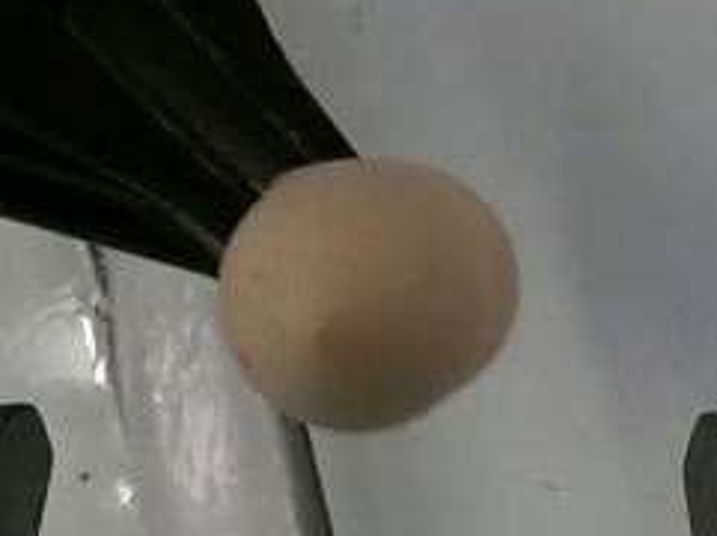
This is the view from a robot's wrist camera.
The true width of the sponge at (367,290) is 3.5 centimeters.
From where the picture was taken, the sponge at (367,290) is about 12.6 centimeters away.
